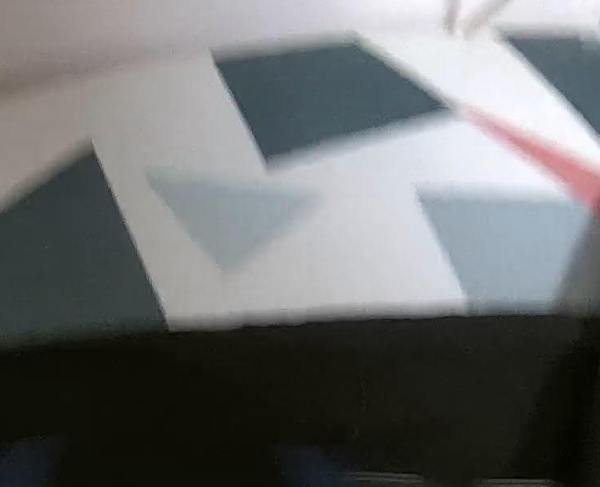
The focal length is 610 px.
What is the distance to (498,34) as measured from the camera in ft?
1.168

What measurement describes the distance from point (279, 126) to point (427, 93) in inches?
3.39

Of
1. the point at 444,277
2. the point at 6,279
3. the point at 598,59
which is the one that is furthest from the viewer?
the point at 598,59

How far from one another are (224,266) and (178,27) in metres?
0.128

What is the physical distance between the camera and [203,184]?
8.92 inches

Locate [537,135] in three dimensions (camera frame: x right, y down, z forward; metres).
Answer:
(0.125, -0.057, 0.293)

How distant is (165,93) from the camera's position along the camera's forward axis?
25.6cm

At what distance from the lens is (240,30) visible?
0.932 ft

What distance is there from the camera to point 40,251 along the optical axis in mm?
194

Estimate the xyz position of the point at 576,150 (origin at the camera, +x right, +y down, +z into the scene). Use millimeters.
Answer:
(147, -51, 294)

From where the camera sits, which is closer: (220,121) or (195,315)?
(195,315)

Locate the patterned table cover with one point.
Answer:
[18,256]

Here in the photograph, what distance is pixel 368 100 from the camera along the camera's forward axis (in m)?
0.280

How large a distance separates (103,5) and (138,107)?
0.161 ft

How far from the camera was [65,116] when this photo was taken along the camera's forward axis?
23.7 centimetres

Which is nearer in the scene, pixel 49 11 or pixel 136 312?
pixel 136 312

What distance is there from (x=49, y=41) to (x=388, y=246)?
6.55 inches

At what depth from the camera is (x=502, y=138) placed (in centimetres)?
28.4

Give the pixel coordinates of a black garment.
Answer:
(165, 386)
